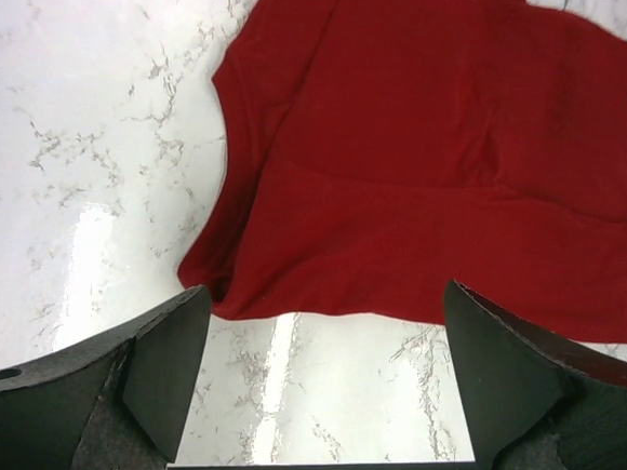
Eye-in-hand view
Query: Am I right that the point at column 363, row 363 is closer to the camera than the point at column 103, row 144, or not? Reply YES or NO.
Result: NO.
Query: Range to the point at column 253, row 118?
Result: 31.7 centimeters.
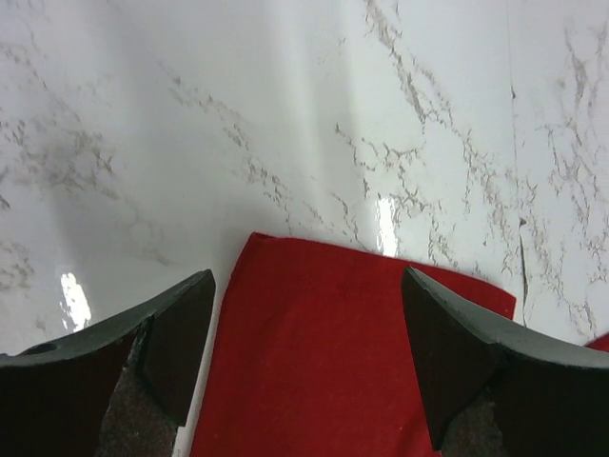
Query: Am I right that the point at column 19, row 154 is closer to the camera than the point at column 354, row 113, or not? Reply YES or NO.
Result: YES.
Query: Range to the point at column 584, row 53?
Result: 26.0 centimeters.
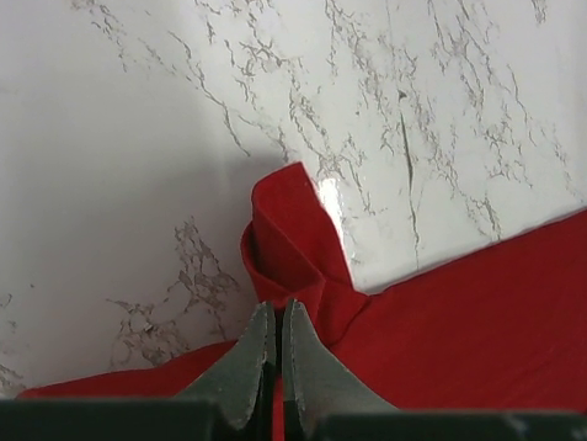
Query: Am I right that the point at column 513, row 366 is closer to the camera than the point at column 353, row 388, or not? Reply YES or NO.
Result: NO.
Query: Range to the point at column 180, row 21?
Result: 23.4 centimeters.
